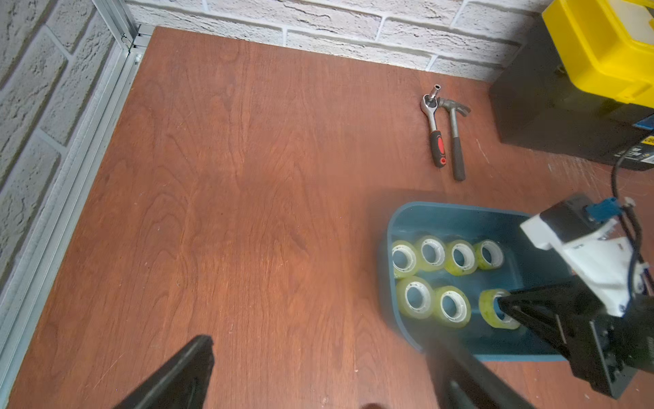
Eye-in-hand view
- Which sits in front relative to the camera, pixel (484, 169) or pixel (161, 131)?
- pixel (161, 131)
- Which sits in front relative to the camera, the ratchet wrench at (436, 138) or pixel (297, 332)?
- pixel (297, 332)
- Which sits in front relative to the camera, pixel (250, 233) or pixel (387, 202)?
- pixel (250, 233)
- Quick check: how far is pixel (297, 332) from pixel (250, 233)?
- 5.3 inches
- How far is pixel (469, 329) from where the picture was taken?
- 12.2 inches
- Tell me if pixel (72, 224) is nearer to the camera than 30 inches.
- yes
